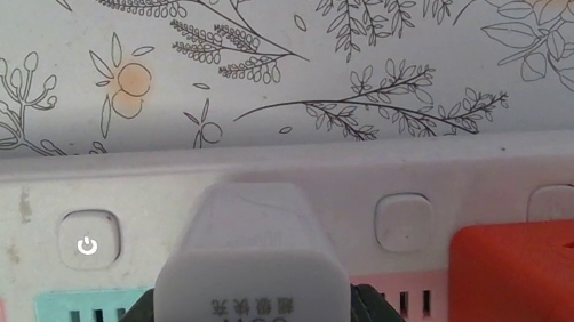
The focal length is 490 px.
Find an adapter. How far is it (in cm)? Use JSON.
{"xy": [250, 283], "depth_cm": 7.1}
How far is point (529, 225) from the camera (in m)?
0.128
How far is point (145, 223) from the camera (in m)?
0.130
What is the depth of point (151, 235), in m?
0.130
